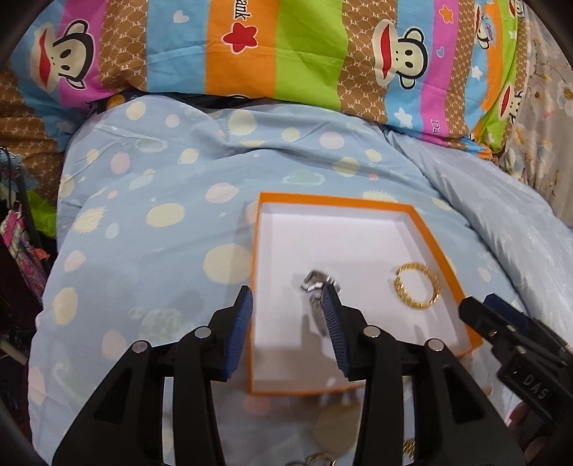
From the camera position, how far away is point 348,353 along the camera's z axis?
0.07m

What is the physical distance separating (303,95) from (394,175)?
0.24m

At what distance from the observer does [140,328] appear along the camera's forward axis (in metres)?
0.14

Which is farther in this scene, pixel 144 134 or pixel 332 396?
pixel 144 134

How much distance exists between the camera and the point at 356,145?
0.38 meters

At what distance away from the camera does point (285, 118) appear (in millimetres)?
382

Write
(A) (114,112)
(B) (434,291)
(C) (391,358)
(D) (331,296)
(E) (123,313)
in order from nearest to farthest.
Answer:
(C) (391,358)
(D) (331,296)
(E) (123,313)
(B) (434,291)
(A) (114,112)

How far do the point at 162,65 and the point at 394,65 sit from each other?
20.10 inches

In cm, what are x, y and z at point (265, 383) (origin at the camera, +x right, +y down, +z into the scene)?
(-1.5, 10.8, 13.2)

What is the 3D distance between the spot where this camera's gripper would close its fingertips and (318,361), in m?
0.07

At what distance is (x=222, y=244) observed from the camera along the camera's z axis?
0.22 m

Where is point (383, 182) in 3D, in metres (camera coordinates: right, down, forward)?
(0.169, -0.087, 0.352)

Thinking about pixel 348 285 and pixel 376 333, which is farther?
pixel 348 285

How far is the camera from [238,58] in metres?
0.30

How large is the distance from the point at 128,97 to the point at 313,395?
21.92 inches

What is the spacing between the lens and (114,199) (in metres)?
0.26

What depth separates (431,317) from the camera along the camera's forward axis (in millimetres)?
177

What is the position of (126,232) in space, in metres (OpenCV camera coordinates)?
(-0.192, 0.000, 0.215)

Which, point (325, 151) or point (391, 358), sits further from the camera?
point (325, 151)

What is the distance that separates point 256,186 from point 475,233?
0.39 meters

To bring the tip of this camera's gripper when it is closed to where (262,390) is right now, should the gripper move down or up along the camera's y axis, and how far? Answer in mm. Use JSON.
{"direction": "down", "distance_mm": 77}

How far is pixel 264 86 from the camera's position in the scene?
35.2 centimetres

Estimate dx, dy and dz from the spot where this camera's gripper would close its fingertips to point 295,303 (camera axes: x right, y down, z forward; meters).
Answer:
(0.008, 0.026, 0.054)

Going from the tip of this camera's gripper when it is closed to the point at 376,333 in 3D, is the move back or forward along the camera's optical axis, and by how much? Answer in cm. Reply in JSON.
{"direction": "back", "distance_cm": 5.8}

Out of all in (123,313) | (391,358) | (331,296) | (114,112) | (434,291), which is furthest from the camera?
(114,112)

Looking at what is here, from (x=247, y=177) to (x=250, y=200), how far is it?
2.07 inches

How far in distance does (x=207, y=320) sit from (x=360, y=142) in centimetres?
39.3
